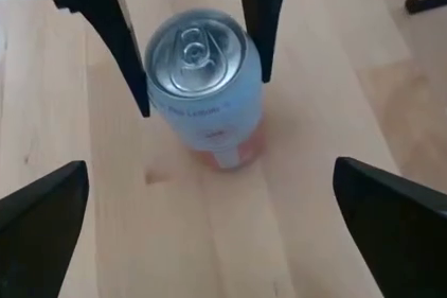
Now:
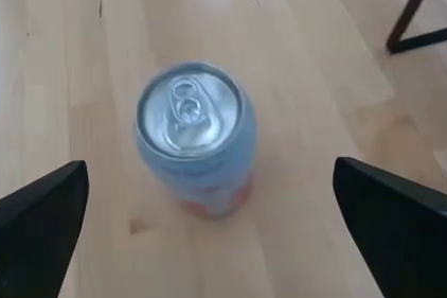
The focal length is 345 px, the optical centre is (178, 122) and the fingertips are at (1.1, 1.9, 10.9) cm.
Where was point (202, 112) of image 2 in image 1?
[207, 56]
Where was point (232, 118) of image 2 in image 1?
[236, 61]
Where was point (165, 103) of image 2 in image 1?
[173, 48]
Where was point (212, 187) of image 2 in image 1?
[216, 128]
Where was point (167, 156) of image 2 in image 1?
[173, 96]
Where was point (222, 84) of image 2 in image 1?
[229, 30]
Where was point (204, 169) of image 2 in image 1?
[208, 109]
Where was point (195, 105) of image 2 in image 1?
[200, 49]
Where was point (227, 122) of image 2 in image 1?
[230, 64]
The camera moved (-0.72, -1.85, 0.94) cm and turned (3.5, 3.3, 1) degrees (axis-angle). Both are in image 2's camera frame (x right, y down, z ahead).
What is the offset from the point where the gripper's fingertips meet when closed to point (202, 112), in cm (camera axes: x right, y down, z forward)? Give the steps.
Same point in image 1: (207, 56)
Lens distortion: small
Without the rotation = (207, 56) rotated by (-3.5, -3.3, -1) degrees = (186, 77)
Disparity in y = 77 - 112 = -35 px
Pixels from centre = 77 - 122 = -45 px
Depth = (focal length × move down - pixels from centre × move ahead) / disparity = (345 × (-1.85) - (-45) × 0.94) / (-35) = (-638.25 - (-42.3)) / (-35) = -595.95 / (-35) = 17.0 cm
Right of the camera = (x - centre x) × depth / focal length = (202 - 178) × 17.0 / 345 = 1.2 cm
Down from the camera = (y - centre y) × depth / focal length = (112 - 122) × 17.0 / 345 = -0.5 cm
From the fingertips = (right, down, depth) - fingertips = (1.2, -0.5, 17.0) - (1.1, 1.9, 10.9) = (0.1, -2.4, 6.1) cm
Would closing now pinch that exact spot? no
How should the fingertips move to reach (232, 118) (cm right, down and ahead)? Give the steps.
Same point in image 1: (236, 61)
Lens distortion: small
Without the rotation = (236, 61) rotated by (-3.5, -3.3, -1) degrees = (214, 82)
Disparity in y = 82 - 118 = -36 px
Pixels from centre = 82 - 122 = -40 px
Depth = (focal length × move down - pixels from centre × move ahead) / disparity = (345 × (-1.85) - (-40) × 0.94) / (-36) = (-638.25 - (-37.6)) / (-36) = -600.65 / (-36) = 16.7 cm
Right of the camera = (x - centre x) × depth / focal length = (232 - 178) × 16.7 / 345 = 2.6 cm
Down from the camera = (y - centre y) × depth / focal length = (118 - 122) × 16.7 / 345 = -0.2 cm
From the fingertips = (right, down, depth) - fingertips = (2.6, -0.2, 16.7) - (1.1, 1.9, 10.9) = (1.5, -2.1, 5.8) cm
Would closing now pinch that exact spot? no
